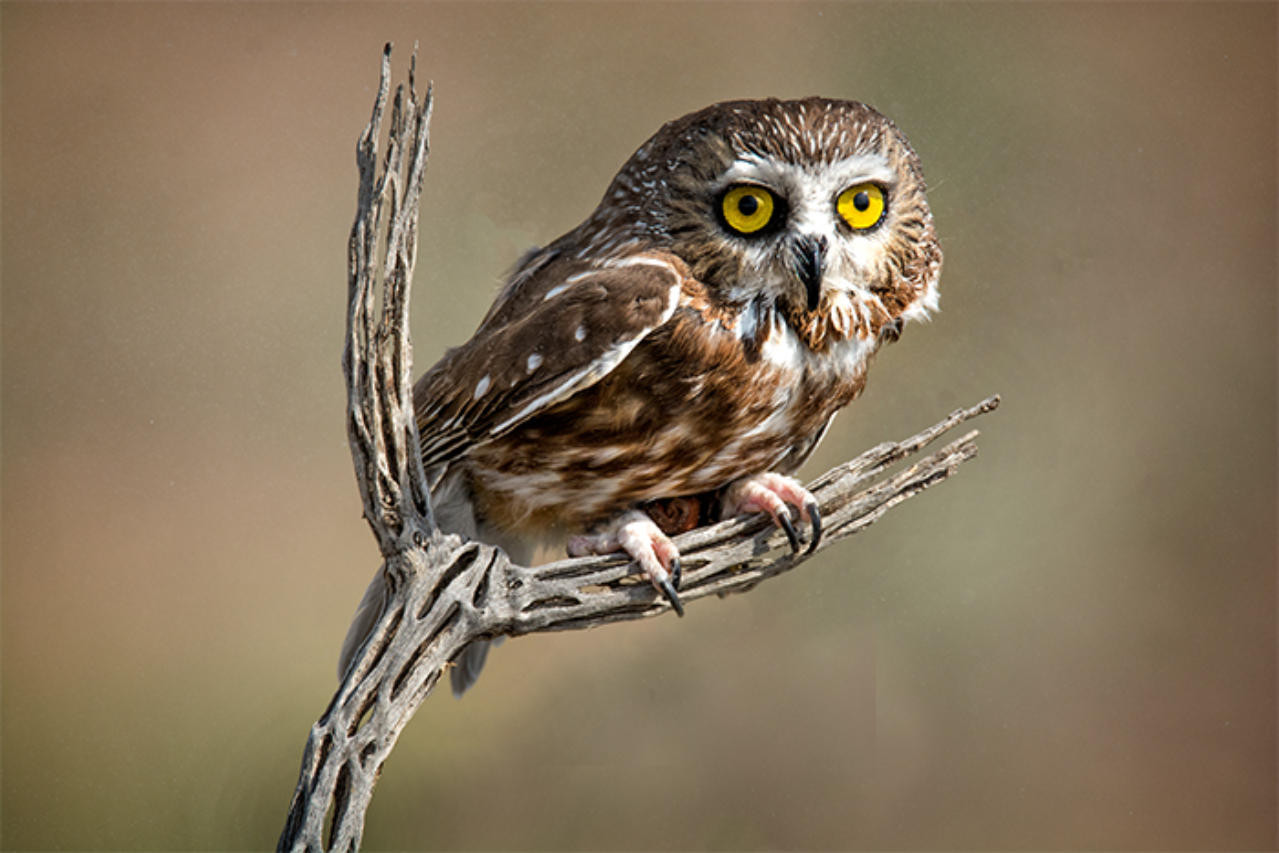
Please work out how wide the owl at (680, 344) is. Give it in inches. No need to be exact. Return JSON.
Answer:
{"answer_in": 4}
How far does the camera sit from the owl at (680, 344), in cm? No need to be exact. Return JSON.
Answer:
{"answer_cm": 33}
